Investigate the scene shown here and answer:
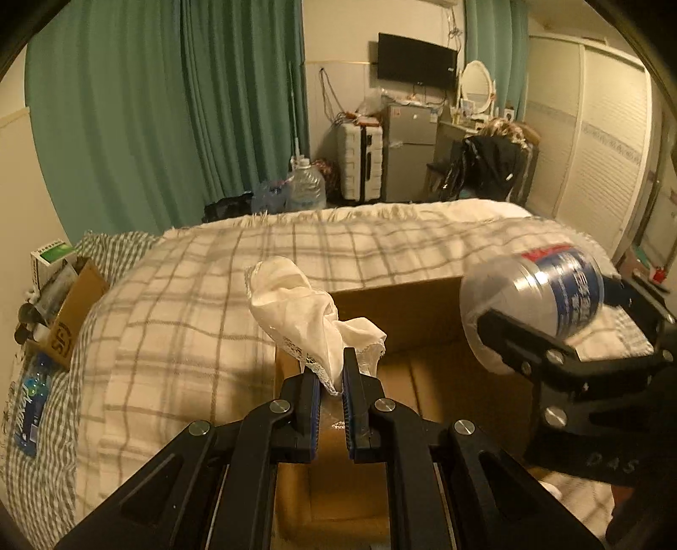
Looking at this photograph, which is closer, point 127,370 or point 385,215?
point 127,370

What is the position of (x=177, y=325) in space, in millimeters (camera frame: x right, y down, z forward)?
(-170, 40, 254)

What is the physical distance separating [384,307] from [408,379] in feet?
0.311

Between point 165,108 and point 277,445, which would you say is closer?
point 277,445

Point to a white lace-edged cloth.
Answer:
(305, 312)

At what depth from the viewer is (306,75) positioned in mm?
1517

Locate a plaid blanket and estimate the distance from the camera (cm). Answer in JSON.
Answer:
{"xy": [212, 305], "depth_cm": 29.8}

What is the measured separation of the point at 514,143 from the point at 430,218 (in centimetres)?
104.0

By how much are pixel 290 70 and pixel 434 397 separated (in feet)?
7.470

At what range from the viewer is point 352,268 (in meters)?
0.377

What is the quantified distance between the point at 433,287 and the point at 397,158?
5.941 ft

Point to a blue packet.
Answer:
(32, 406)

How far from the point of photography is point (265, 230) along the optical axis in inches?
17.27

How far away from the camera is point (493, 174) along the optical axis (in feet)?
3.465

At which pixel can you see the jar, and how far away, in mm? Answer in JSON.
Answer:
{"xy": [533, 296], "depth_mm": 93}

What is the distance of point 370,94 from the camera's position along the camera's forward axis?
5.398 feet

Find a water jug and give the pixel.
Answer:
[305,185]

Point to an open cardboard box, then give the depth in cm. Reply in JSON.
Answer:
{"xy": [414, 312], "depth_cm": 24.3}

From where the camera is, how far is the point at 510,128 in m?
0.974

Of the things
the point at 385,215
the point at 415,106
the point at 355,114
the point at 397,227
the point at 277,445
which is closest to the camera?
the point at 277,445

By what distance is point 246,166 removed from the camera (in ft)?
6.478

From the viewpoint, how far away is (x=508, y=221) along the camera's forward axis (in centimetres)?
41.0

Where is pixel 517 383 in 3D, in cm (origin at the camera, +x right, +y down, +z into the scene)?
(18.5, 9.2, 19.4)
